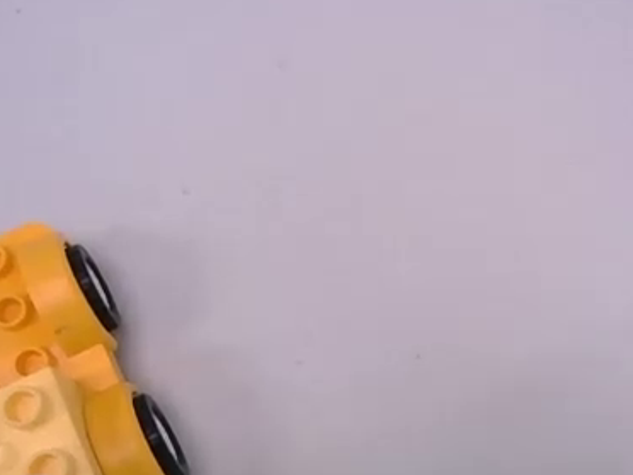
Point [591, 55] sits 24.6 cm from the camera.
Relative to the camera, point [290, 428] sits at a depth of 19.4 cm.
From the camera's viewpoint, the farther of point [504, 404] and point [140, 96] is point [140, 96].
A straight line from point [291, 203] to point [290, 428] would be 7.2 cm long.
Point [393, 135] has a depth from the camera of 23.1 cm.
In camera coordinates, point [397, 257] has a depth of 21.4 cm.
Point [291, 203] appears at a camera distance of 22.1 cm.
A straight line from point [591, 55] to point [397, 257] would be 11.2 cm long.
